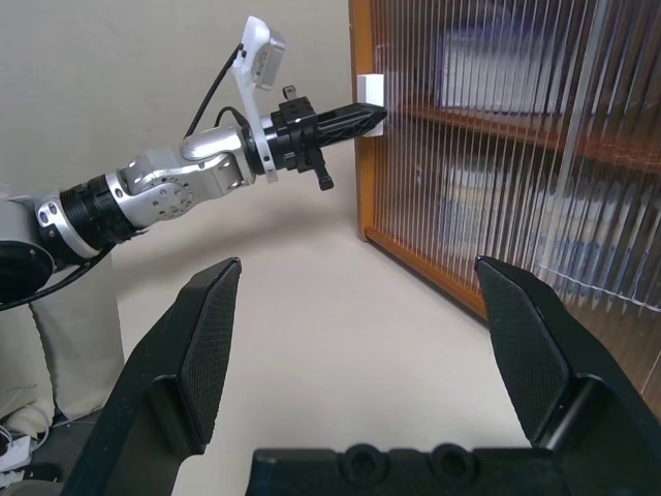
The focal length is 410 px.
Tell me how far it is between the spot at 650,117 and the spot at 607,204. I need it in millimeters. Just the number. 50
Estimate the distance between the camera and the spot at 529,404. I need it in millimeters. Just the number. 78
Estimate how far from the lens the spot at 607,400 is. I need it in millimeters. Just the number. 64
